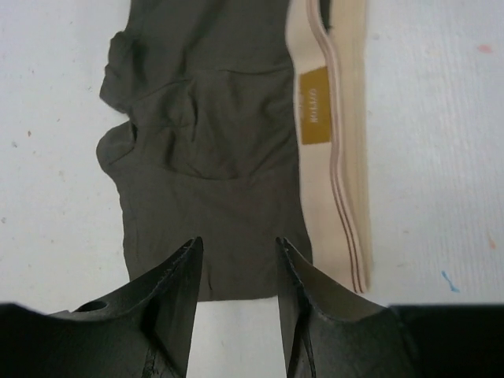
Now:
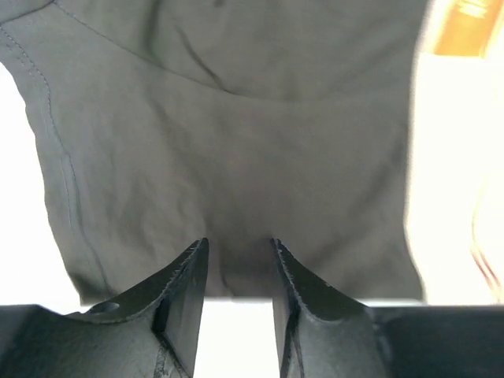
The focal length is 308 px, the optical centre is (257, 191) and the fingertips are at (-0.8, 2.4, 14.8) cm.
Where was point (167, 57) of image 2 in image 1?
[177, 166]
